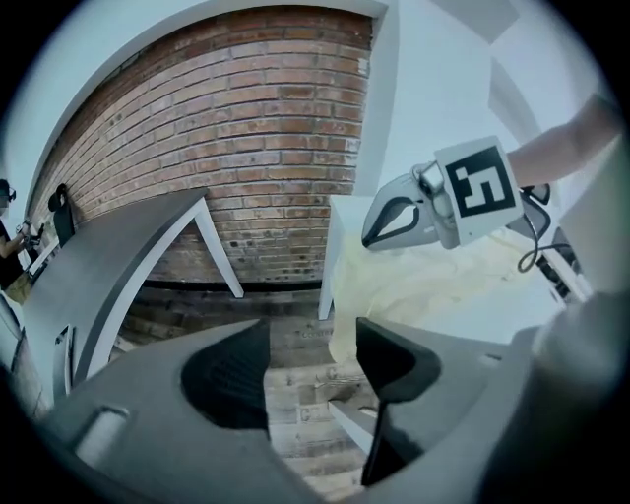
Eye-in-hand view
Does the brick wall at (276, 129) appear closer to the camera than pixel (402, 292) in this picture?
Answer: No
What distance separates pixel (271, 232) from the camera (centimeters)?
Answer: I'd say 71.8 cm.
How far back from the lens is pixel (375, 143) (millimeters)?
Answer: Roughly 395 mm.
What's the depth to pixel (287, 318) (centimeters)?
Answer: It's roughly 88.1 cm from the lens.
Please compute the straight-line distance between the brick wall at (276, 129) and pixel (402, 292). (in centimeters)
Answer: Close to 60.5 cm.
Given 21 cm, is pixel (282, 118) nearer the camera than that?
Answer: No
